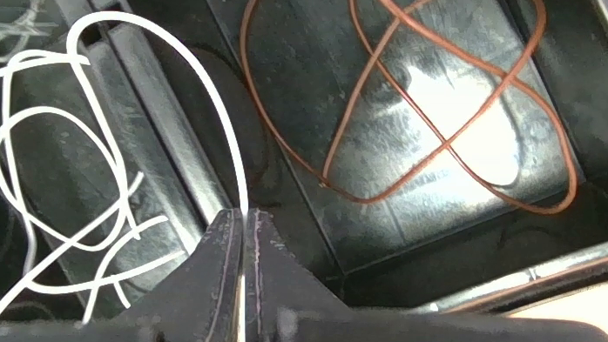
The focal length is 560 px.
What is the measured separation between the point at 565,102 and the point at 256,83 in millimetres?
111

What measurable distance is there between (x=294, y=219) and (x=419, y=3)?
0.312 feet

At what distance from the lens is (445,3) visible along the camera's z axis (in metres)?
0.210

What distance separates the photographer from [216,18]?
0.221 meters

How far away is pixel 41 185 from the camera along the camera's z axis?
0.249m

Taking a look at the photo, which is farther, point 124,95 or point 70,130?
point 70,130

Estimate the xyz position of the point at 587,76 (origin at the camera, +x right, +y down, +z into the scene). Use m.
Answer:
(0.078, -0.026, 0.164)

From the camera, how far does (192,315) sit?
7.9 cm

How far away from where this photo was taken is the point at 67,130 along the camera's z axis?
24.1 centimetres

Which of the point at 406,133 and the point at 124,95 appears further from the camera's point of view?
the point at 406,133

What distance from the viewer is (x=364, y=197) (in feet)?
0.760

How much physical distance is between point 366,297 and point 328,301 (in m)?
0.135

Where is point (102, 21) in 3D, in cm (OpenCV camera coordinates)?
(-5.6, -4.2, 14.9)

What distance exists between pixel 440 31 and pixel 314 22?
0.047m

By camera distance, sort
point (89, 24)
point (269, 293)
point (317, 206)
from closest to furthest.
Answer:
point (269, 293)
point (89, 24)
point (317, 206)

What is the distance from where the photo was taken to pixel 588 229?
191mm

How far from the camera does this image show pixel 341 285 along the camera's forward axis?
9.37 inches
